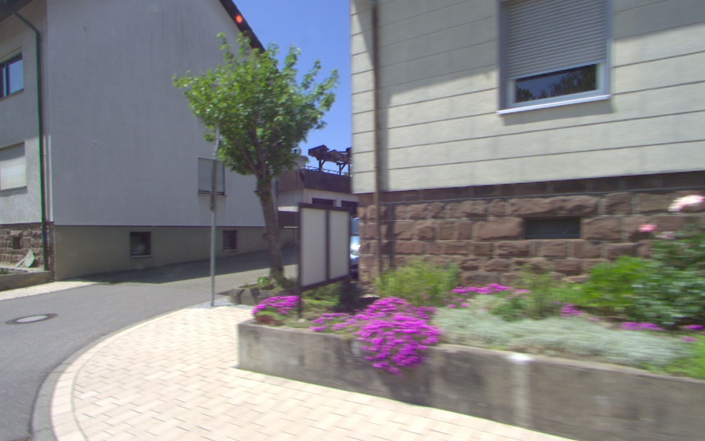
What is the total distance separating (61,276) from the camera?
12.3m

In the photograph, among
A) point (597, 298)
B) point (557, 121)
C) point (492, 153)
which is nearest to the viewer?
point (597, 298)

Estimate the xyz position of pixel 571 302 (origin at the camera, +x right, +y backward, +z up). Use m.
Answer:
(1.97, -4.02, -0.71)

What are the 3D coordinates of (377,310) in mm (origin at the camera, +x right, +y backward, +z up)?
(264, -4655, -912)

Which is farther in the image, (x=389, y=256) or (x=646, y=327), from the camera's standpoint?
(x=389, y=256)

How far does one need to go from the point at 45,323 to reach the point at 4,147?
9808mm

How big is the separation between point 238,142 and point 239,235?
10.1 metres

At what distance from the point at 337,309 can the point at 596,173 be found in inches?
128

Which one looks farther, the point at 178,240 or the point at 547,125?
the point at 178,240

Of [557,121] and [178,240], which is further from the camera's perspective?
[178,240]

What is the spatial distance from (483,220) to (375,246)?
63.9 inches

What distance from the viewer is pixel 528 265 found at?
14.7 ft

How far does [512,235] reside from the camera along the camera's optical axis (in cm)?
556

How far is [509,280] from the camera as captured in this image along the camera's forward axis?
18.3ft

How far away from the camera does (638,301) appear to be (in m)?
3.83

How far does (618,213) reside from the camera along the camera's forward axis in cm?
498

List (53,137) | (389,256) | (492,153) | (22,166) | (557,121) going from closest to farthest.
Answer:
1. (557,121)
2. (492,153)
3. (389,256)
4. (53,137)
5. (22,166)

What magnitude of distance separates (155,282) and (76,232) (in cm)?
338

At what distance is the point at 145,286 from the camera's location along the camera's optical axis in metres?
10.8

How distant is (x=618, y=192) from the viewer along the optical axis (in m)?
4.99

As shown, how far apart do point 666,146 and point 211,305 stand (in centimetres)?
704

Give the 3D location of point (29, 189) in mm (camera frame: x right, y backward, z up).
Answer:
(-9505, -13043, 885)

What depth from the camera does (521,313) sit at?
13.9 ft
